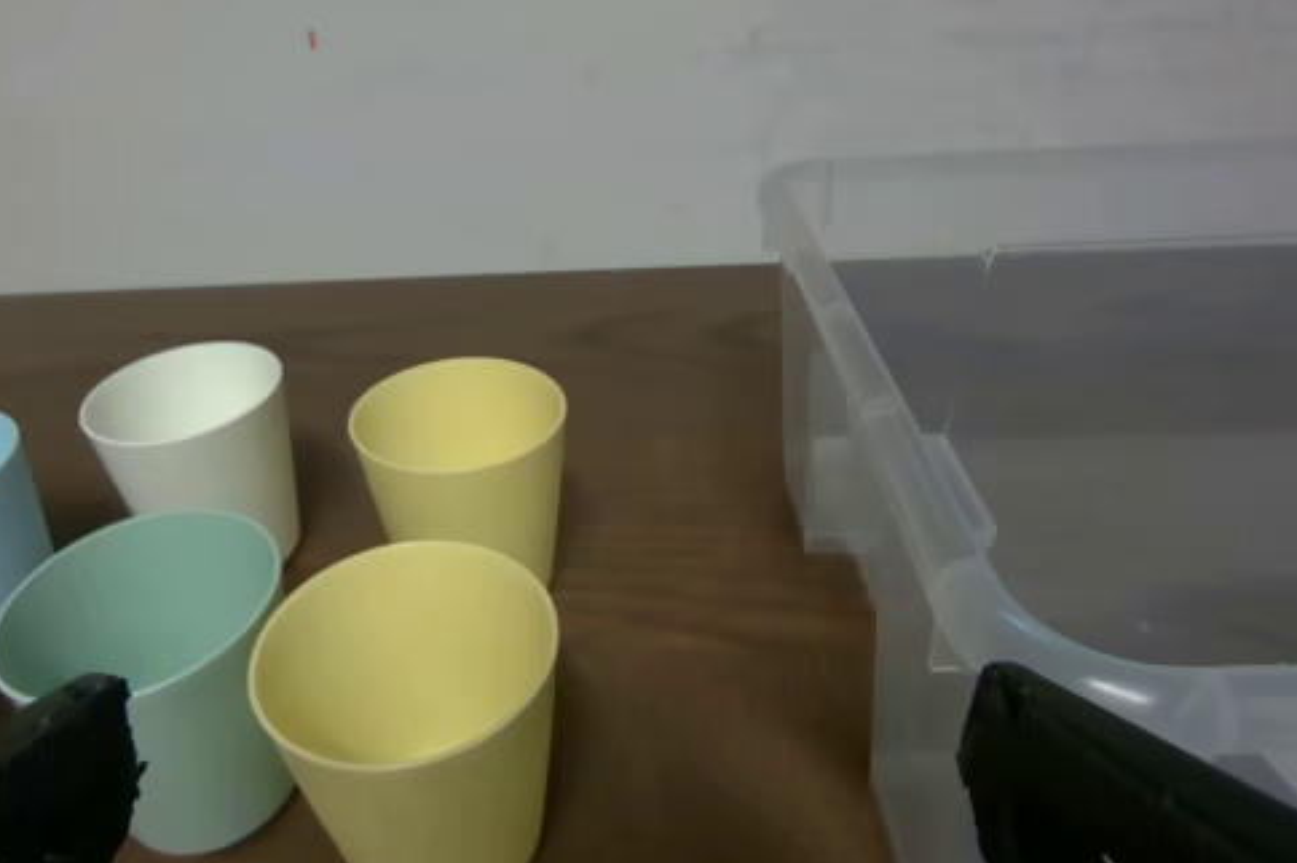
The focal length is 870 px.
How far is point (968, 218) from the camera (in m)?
0.333
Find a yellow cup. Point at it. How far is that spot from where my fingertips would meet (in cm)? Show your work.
Where the fingertips would meet: pixel (521, 717), depth ≈ 9.5 cm
Yellow cup: pixel (456, 430), depth ≈ 34.7 cm
Ahead = object depth - fingertip depth = 34.7 - 9.5 = 25.2 cm
Right of the fingertips ≈ -2.8 cm
Down from the fingertips ≈ -2.6 cm
Distance = sqrt(ahead^2 + right^2 + down^2) = sqrt(25.2^2 + (-2.8)^2 + (-2.6)^2) = 25.5 cm
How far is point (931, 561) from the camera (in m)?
0.154
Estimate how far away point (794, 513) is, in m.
0.373
